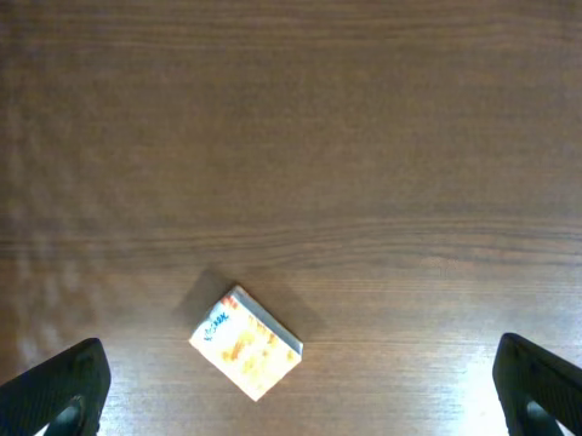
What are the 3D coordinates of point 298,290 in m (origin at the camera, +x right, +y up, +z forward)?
(0.007, -0.058, 0.319)

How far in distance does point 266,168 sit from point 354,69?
100 millimetres

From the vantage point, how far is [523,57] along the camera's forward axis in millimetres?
286

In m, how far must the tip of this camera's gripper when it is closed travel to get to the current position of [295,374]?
0.253

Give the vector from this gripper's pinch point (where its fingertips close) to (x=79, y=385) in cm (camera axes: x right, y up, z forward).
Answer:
(-4.7, -0.2, -1.0)

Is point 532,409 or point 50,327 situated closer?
point 532,409

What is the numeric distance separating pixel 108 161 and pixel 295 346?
0.677 ft

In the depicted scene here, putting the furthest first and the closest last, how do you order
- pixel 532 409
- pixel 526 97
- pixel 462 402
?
1. pixel 462 402
2. pixel 526 97
3. pixel 532 409

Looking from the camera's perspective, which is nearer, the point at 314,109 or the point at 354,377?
the point at 314,109

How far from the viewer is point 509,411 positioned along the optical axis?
3.45 inches

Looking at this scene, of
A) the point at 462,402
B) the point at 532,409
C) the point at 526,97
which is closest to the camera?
the point at 532,409

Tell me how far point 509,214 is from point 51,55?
14.79 inches

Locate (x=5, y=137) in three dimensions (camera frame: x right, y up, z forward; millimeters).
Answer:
(-226, 64, 316)

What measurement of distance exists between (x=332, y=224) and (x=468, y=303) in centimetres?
12.7

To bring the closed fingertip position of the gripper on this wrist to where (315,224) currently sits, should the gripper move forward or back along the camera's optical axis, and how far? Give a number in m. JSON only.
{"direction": "forward", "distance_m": 0.216}

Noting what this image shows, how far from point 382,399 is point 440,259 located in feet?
0.418

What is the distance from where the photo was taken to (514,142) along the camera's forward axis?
11.57 inches

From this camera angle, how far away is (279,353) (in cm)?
29.9

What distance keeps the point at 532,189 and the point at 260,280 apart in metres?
0.226

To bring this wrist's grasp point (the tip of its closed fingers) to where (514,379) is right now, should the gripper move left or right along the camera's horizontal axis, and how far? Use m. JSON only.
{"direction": "right", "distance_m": 0.048}

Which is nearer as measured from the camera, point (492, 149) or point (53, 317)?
point (492, 149)

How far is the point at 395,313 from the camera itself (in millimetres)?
317

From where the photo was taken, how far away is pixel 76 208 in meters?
0.321

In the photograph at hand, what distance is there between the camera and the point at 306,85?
298 mm

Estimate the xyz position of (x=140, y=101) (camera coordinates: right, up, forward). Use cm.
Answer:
(-11.6, 9.0, 30.7)

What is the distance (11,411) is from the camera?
67mm

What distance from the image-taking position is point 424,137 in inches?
11.71
